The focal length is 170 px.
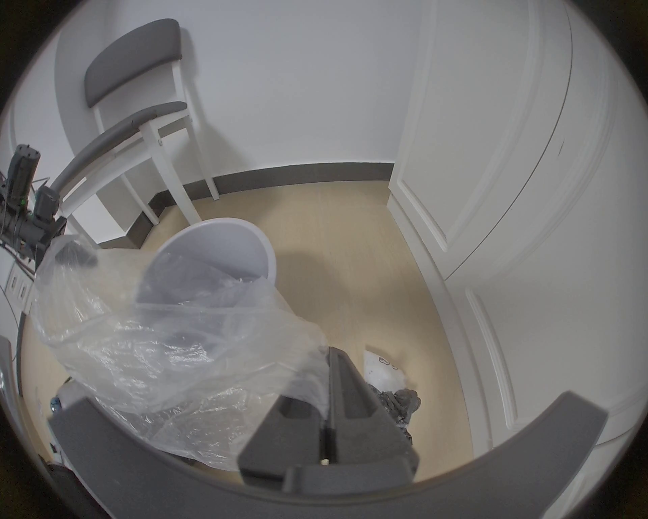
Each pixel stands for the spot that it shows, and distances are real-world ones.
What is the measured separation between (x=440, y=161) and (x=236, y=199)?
0.76 m

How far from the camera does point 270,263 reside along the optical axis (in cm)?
20.8

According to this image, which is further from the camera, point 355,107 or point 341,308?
point 355,107

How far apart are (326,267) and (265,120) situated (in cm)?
58.0

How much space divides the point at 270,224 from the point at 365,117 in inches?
21.83

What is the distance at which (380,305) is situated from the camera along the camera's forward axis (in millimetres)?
427

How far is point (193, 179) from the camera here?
2.062 ft

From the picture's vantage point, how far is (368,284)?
0.46 m

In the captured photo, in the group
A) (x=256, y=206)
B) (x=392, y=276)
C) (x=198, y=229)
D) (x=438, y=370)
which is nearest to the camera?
(x=198, y=229)

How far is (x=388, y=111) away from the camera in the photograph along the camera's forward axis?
530 millimetres

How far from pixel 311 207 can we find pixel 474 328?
2.046 feet

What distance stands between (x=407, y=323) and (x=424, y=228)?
252 millimetres

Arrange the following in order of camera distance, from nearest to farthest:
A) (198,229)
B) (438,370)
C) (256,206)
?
(198,229), (438,370), (256,206)

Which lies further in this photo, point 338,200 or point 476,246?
point 338,200

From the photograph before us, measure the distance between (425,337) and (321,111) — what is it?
79.3 centimetres

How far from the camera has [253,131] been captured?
544 mm

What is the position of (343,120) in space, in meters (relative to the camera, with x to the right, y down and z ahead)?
(0.075, -0.534, 0.557)

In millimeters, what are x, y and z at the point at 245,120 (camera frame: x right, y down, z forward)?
(-286, -515, 500)

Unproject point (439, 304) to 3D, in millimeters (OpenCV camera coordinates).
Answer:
(305, 116, 399)

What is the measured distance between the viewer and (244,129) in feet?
1.74

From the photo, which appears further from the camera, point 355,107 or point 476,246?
point 355,107

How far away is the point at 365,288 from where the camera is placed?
45.8cm

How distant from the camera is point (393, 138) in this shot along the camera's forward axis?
624mm
